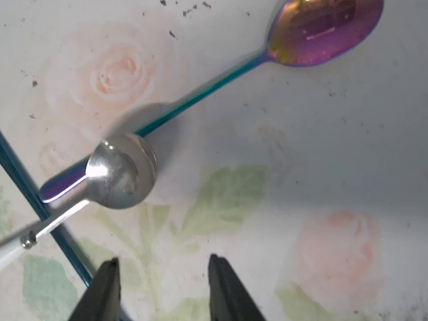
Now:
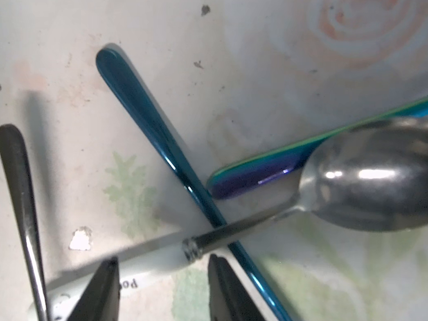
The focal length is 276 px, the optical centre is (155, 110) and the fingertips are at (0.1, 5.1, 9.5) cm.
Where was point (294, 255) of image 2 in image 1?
[97, 236]
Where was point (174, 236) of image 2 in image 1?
[21, 233]
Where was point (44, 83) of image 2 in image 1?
out of view
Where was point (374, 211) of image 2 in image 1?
[119, 193]
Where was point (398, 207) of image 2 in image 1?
[127, 189]
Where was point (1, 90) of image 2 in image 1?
out of view
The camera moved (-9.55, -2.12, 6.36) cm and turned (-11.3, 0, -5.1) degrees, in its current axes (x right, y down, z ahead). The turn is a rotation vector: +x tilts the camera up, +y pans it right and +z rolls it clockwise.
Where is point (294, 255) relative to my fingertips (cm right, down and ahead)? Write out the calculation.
Same point in image 1: (97, 236)
Lens distortion: small
Without the rotation = (97, 236) rotated by (11.3, 0, 5.1) degrees = (93, 170)
Shift in x = 93 - 294 = -201 px
Pixels from centre = 93 - 155 = -62 px
Depth = (focal length · move right - pixels from centre · move ahead) / shift = (276 · (-9.55) - (-62) · 6.36) / (-201) = (-2635.8 - (-394.32)) / (-201) = -2241.48 / (-201) = 11.2 cm
Right of the camera ≈ 5.7 cm
Down from the camera ≈ 5.5 cm
Offset = (right, down, depth) - fingertips = (5.7, 5.5, 11.2) - (0.1, 5.1, 9.5) = (5.6, 0.4, 1.7) cm
Between the fingers? no
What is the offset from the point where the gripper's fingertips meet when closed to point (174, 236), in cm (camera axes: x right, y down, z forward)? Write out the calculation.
Same point in image 1: (21, 233)
Lens distortion: small
Without the rotation = (21, 233) rotated by (11.3, 0, 5.1) degrees = (22, 161)
Shift in x = 22 - 174 = -152 px
Pixels from centre = 22 - 155 = -133 px
Depth = (focal length · move right - pixels from centre · move ahead) / shift = (276 · (-9.55) - (-133) · 6.36) / (-152) = (-2635.8 - (-845.88)) / (-152) = -1789.92 / (-152) = 11.8 cm
Right of the camera ≈ 0.8 cm
Down from the camera ≈ 5.0 cm
Offset = (right, down, depth) - fingertips = (0.8, 5.0, 11.8) - (0.1, 5.1, 9.5) = (0.7, -0.1, 2.3) cm
Between the fingers? no
